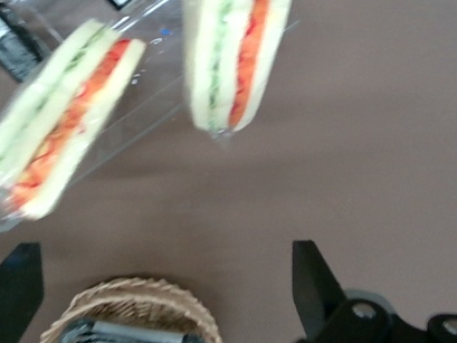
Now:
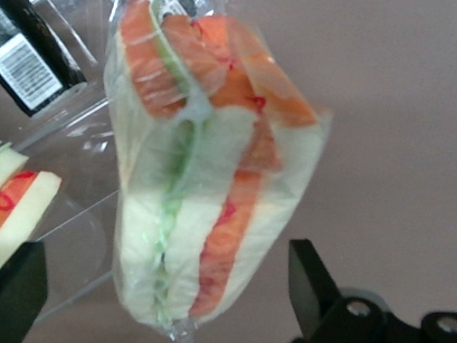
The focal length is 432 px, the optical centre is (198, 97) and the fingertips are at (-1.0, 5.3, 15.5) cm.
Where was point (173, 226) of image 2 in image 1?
[226, 32]
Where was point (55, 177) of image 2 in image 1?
[142, 42]
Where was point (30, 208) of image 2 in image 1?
[131, 57]
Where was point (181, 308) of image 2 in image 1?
[225, 107]
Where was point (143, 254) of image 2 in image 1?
[209, 56]
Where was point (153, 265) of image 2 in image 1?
[214, 64]
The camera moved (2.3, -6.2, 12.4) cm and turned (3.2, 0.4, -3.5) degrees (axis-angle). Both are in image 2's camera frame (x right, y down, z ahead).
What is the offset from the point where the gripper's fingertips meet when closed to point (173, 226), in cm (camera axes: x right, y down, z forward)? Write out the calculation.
Same point in image 1: (226, 32)
Lens distortion: small
Corrected for the turn = (226, 32) rotated by (-3.2, -0.4, 3.5) degrees = (226, 58)
Disparity in y = 58 - 226 = -168 px
Pixels from centre = 58 - 97 = -39 px
Depth = (focal length * move down - pixels from centre * move ahead) / disparity = (432 * (-6.2) - (-39) * 12.4) / (-168) = (-2678.4 - (-483.6)) / (-168) = -2194.8 / (-168) = 13.1 cm
Right of the camera = (x - centre x) * depth / focal length = (173 - 198) * 13.1 / 432 = -0.8 cm
Down from the camera = (y - centre y) * depth / focal length = (226 - 97) * 13.1 / 432 = 3.9 cm
From the fingertips = (right, down, depth) - fingertips = (-0.8, 3.9, 13.1) - (-1.0, 5.3, 15.5) = (0.2, -1.4, -2.4) cm
Between the fingers? maybe
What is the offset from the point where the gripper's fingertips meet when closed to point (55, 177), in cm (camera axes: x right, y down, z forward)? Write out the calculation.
Same point in image 1: (142, 42)
Lens distortion: small
Corrected for the turn = (142, 42) rotated by (-3.2, -0.4, 3.5) degrees = (142, 63)
Disparity in y = 63 - 177 = -114 px
Pixels from centre = 63 - 97 = -34 px
Depth = (focal length * move down - pixels from centre * move ahead) / disparity = (432 * (-6.2) - (-34) * 12.4) / (-114) = (-2678.4 - (-421.6)) / (-114) = -2256.8 / (-114) = 19.8 cm
Right of the camera = (x - centre x) * depth / focal length = (55 - 198) * 19.8 / 432 = -6.6 cm
Down from the camera = (y - centre y) * depth / focal length = (177 - 97) * 19.8 / 432 = 3.7 cm
From the fingertips = (right, down, depth) - fingertips = (-6.6, 3.7, 19.8) - (-1.0, 5.3, 15.5) = (-5.6, -1.6, 4.3) cm
Between the fingers? no
